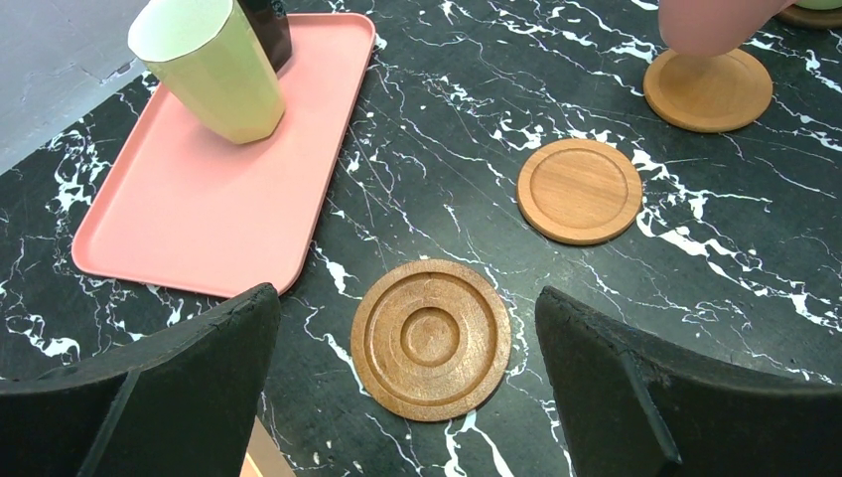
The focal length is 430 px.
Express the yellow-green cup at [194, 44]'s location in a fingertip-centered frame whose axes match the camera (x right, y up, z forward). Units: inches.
-5.9, 6.2, 5.8
